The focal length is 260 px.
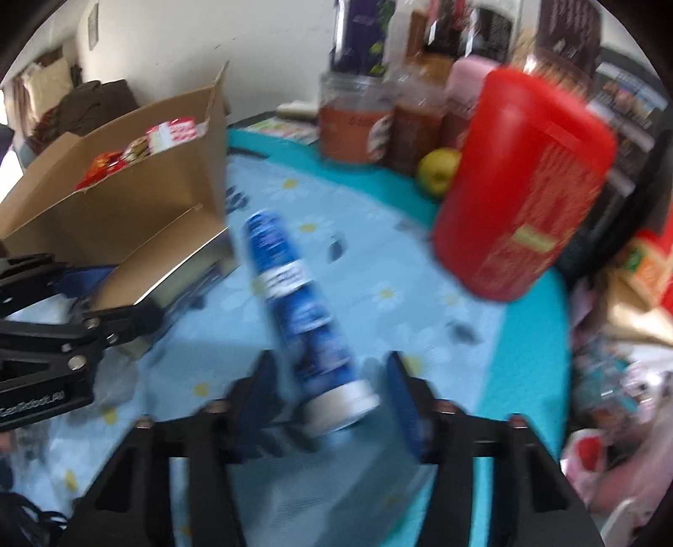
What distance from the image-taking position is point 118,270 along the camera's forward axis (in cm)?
12.0

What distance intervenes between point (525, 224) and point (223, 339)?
7.32 inches

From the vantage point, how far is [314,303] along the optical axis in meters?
0.13

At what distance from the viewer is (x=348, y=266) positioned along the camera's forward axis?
179 millimetres

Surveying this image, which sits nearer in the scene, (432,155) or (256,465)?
(256,465)

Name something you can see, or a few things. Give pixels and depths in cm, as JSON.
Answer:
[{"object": "blue tube", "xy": [301, 303], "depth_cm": 12.8}]

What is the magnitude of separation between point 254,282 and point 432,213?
0.18 m

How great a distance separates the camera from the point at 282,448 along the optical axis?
0.11 m

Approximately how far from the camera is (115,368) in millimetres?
118

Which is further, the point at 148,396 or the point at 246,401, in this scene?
the point at 148,396

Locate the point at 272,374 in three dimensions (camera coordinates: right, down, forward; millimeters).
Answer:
(-27, 40, 112)

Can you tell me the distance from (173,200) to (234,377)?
0.12 metres

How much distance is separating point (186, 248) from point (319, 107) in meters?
0.21

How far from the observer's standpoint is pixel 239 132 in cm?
35.6

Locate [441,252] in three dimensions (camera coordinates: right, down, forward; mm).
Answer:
(81, -26, 179)

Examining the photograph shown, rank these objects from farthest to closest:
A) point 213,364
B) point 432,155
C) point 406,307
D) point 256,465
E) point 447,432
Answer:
point 432,155 > point 406,307 > point 213,364 > point 256,465 > point 447,432

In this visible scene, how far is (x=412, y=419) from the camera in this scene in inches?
3.09

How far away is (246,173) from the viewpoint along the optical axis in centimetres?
25.3
